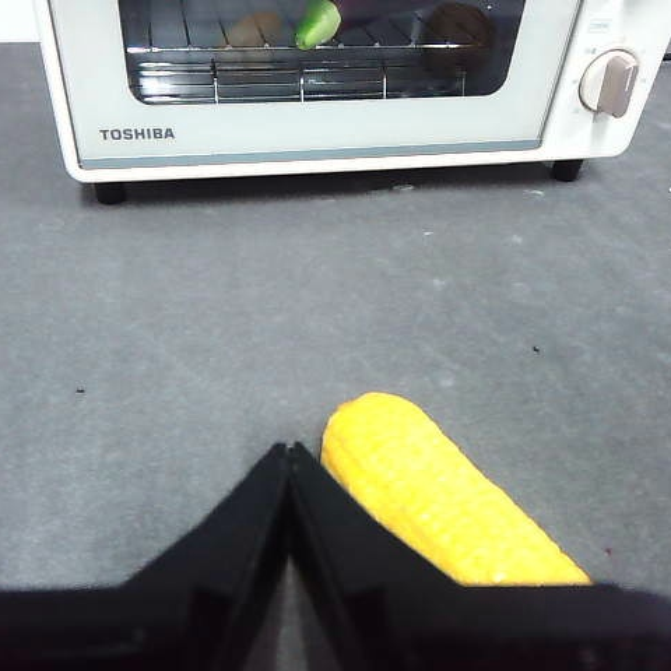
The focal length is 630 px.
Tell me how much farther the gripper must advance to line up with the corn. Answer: Only counting the approach direction, the corn is forward of the fingertip plane by 3.0in.
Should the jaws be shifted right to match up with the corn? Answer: yes
